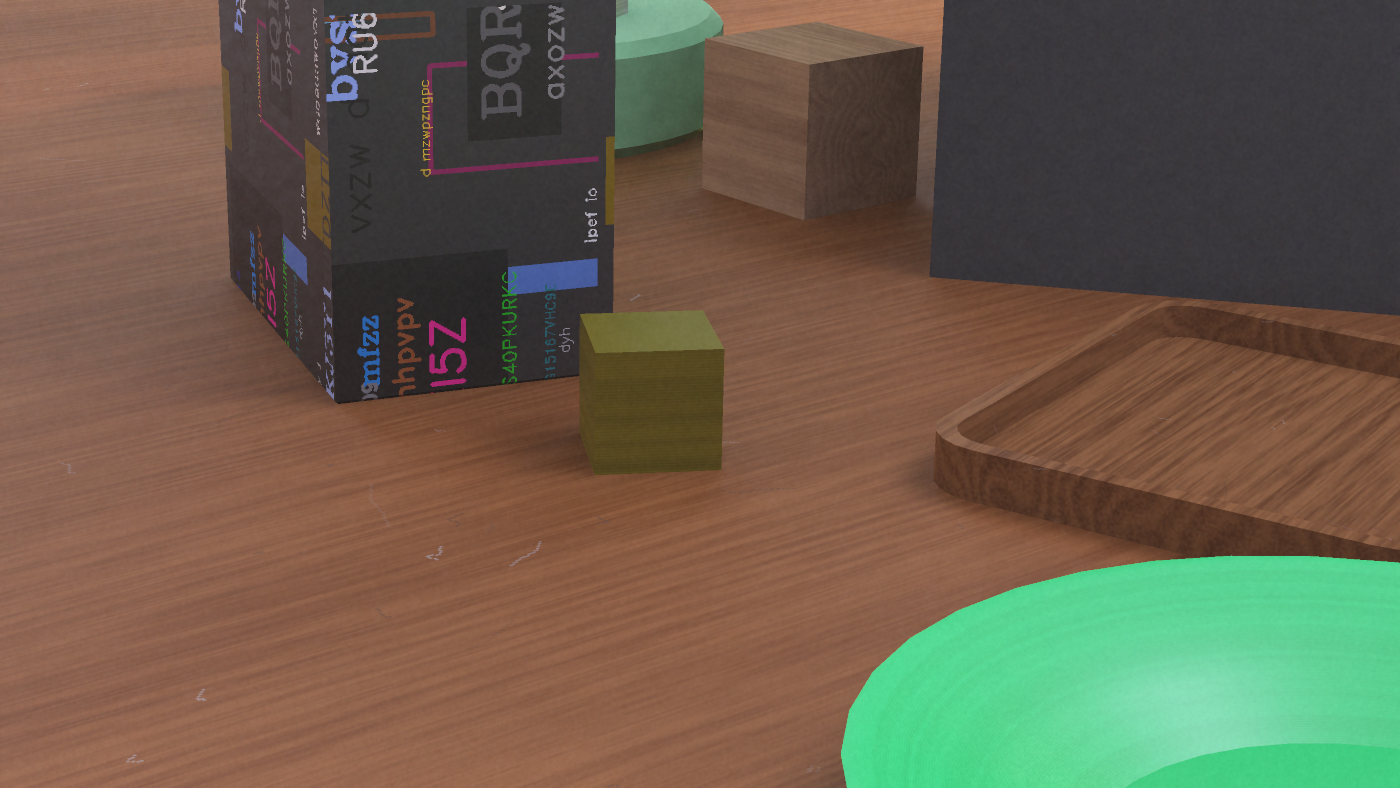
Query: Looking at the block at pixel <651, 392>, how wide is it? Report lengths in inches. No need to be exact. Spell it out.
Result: One inch
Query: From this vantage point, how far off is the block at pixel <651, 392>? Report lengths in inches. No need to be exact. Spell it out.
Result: Twenty inches
